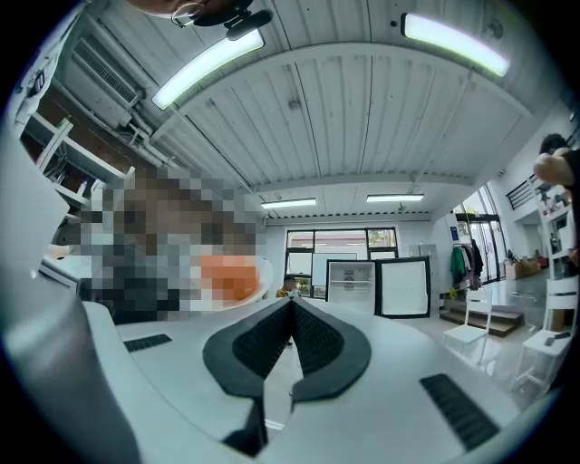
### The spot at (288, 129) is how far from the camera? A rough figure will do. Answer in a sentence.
Seen from the camera, the spot at (288, 129) lies at a depth of 5 feet.

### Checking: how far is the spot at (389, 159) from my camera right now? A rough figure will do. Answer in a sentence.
The spot at (389, 159) has a depth from the camera of 6 feet.

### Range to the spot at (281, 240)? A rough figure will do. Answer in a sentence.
The depth at the spot at (281, 240) is 15 feet.

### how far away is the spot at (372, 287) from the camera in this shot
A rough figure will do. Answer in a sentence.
The spot at (372, 287) is at a depth of 3 feet.

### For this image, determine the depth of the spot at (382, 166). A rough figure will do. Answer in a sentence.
In this image, the depth of the spot at (382, 166) is roughly 7 feet.

